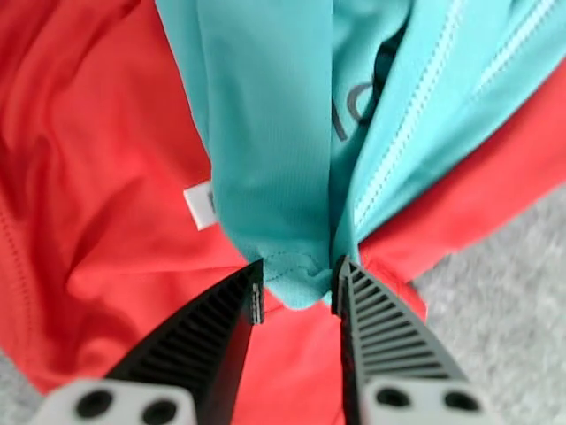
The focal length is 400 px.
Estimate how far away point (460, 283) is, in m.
0.170
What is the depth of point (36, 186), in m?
0.152
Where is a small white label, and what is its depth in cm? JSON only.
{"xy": [201, 206], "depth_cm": 15.3}
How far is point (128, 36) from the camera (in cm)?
13.8
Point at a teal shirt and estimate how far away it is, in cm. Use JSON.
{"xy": [274, 133], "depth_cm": 13.1}
